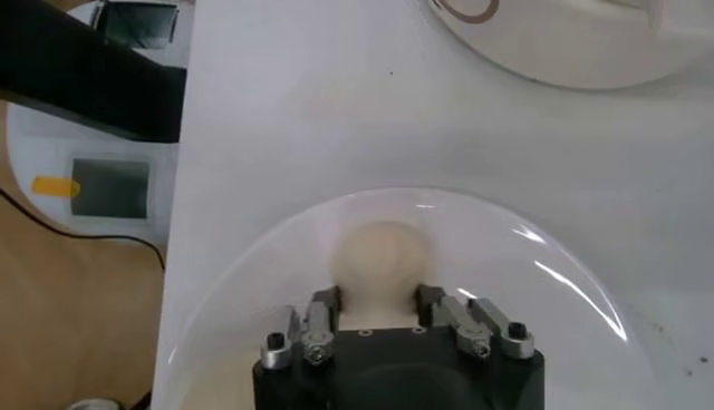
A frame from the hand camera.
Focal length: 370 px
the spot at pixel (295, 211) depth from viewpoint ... 265 mm
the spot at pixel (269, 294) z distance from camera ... 245 mm
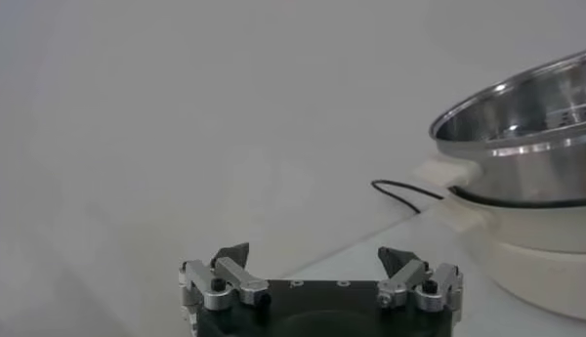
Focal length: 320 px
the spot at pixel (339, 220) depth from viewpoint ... 661 mm
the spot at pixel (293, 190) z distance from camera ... 632 mm
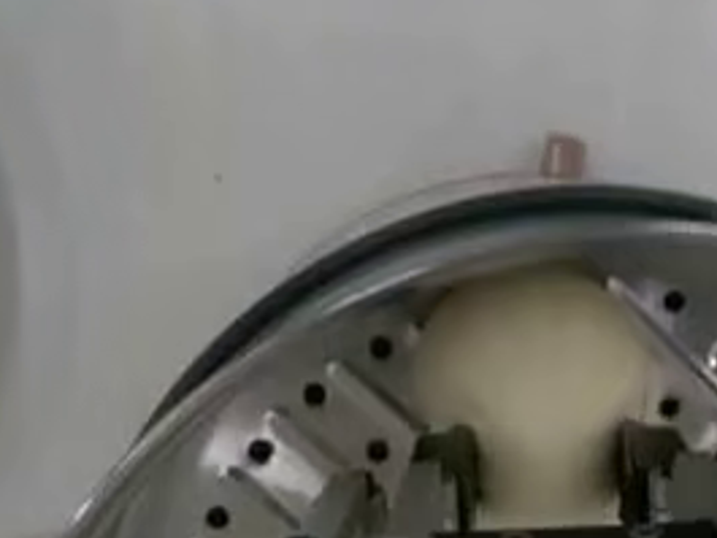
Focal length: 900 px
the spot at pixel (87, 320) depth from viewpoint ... 409 mm
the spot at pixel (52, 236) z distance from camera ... 403 mm
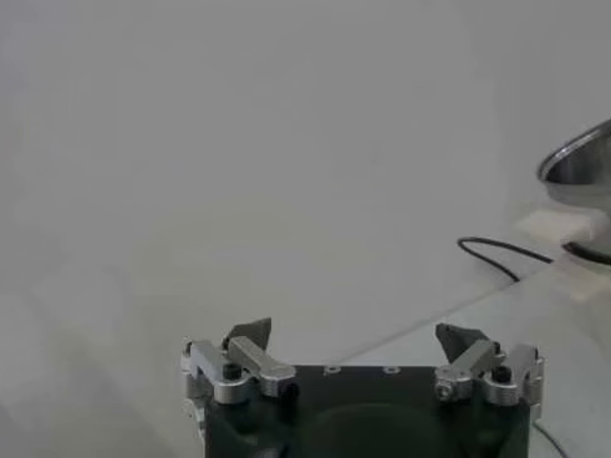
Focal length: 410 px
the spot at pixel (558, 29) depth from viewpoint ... 590 mm
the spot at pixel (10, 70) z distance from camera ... 552 mm
